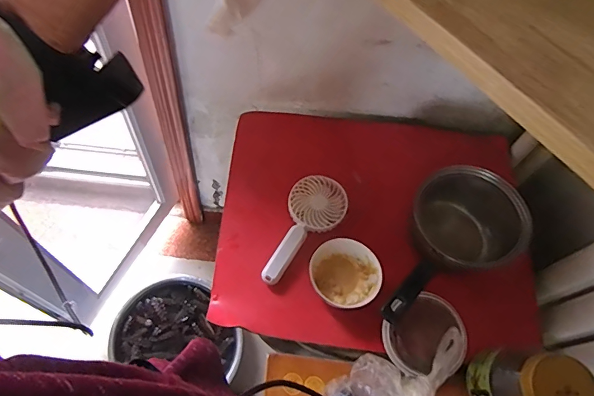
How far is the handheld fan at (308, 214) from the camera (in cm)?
72.5
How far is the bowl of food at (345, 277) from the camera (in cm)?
67.8
